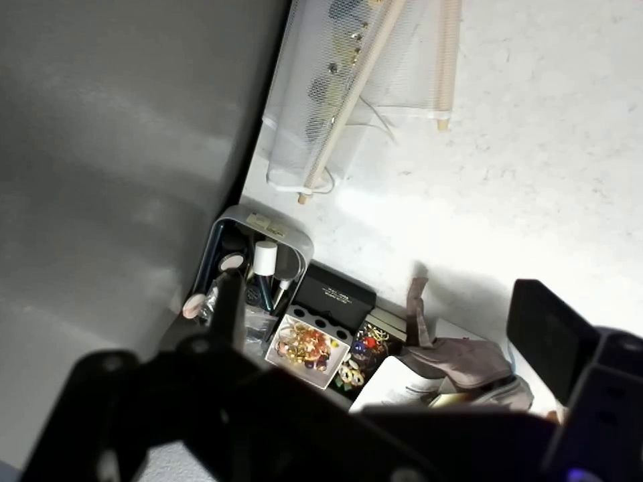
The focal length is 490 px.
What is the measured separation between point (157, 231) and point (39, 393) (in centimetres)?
18.4

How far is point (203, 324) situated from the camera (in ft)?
2.602

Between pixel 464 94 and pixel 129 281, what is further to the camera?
pixel 464 94

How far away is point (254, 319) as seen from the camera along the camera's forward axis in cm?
76.2

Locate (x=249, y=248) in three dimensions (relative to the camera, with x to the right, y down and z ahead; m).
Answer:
(-0.106, 0.011, 0.709)

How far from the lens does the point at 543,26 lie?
1.758 feet

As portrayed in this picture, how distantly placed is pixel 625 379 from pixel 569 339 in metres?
0.033

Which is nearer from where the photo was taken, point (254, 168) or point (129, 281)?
point (129, 281)

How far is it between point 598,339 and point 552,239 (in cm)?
56.1

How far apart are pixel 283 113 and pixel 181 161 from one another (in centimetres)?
21.3

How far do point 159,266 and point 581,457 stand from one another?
20.84 inches

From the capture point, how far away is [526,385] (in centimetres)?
64.0

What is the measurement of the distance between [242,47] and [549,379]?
0.452 m

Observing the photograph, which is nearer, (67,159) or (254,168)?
(67,159)

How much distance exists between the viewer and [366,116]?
62.3 centimetres

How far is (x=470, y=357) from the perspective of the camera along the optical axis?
2.092ft

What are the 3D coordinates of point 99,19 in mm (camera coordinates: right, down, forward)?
(-115, -115, 247)

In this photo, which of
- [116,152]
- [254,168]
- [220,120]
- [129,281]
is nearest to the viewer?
[116,152]

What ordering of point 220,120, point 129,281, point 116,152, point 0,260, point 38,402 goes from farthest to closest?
point 220,120
point 129,281
point 38,402
point 116,152
point 0,260

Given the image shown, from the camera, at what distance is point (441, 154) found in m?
0.626

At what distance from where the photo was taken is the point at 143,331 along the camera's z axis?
611 mm

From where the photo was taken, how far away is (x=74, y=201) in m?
0.300

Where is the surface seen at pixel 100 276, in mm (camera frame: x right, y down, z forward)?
(-183, 30, 394)
